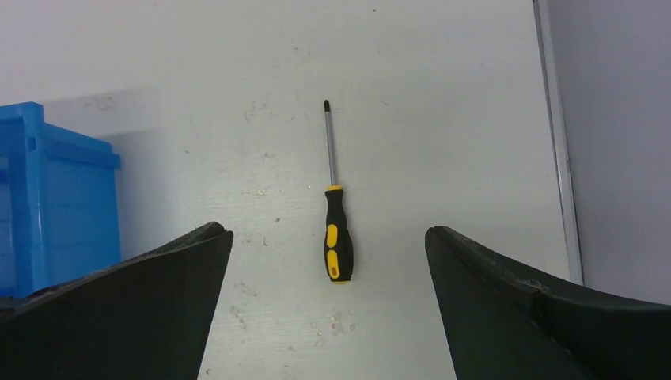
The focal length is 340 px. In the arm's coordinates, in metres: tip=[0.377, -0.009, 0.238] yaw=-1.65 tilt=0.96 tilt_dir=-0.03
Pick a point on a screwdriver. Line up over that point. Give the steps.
Screwdriver: at (337, 237)
Spot straight below the gripper: (341, 224)
Offset right in the image ≈ -0.004 m
Offset up in the image ≈ -0.014 m
Image right, in the arm's axes = (cos(yaw), sin(yaw)) = (cos(-1.65), sin(-1.65)) = (-0.079, -0.997)
Image up, in the arm's axes = (-sin(yaw), cos(yaw)) = (0.997, -0.079)
Move = offset right · image right + offset up · image up = -0.004 · (-0.079, -0.997) + (-0.014) · (0.997, -0.079) = (-0.014, 0.005) m
Goal = tip + move = (0.377, -0.009) + (-0.014, 0.005) = (0.363, -0.004) m
Distance to move = √((-0.014)² + 0.005²) = 0.015 m
Already lined up (within 0.02 m)? 0.015 < 0.02, so yes
